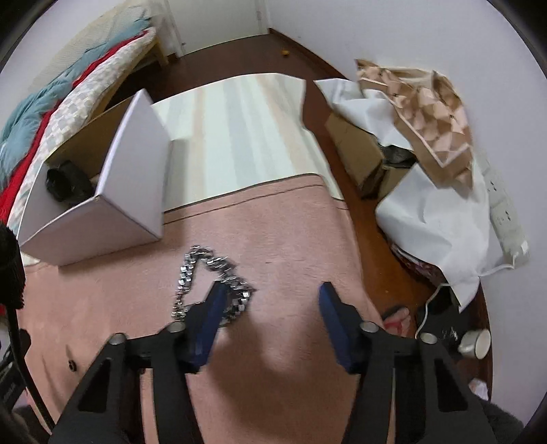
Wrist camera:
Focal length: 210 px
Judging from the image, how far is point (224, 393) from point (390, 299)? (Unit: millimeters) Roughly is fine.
554
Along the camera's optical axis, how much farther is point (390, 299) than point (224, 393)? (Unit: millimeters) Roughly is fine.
405
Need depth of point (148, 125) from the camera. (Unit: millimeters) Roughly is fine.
142
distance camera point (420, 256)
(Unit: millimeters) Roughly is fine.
412
